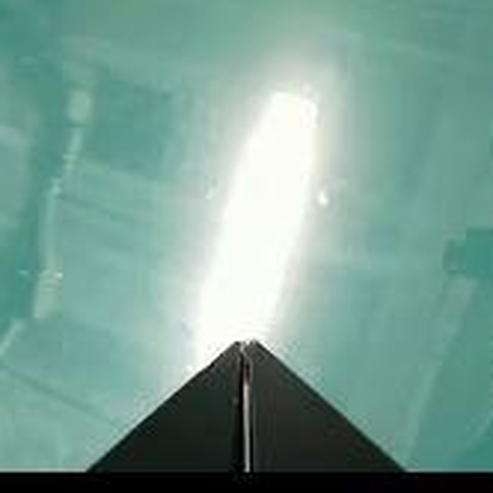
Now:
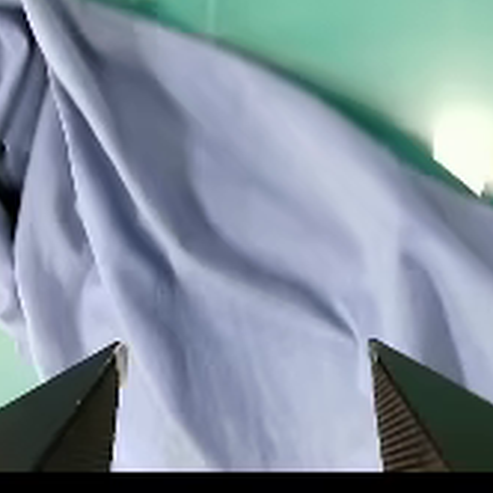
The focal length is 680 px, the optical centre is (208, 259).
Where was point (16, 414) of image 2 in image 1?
on the gripper
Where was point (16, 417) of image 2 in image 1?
on the gripper
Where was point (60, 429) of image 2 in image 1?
on the gripper
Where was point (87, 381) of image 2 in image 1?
on the gripper
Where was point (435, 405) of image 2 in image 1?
on the gripper
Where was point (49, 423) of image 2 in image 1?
on the gripper
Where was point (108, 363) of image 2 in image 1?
on the gripper
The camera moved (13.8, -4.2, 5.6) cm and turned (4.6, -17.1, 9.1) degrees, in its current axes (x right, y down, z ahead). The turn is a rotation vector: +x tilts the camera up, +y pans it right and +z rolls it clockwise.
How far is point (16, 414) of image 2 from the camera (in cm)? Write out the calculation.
Match in image 1: it moves with the camera, so can't triangulate
Depth by eye ≈ 12.3 cm
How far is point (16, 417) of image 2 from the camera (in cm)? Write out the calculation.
Match in image 1: it moves with the camera, so can't triangulate
Depth by eye ≈ 12.2 cm
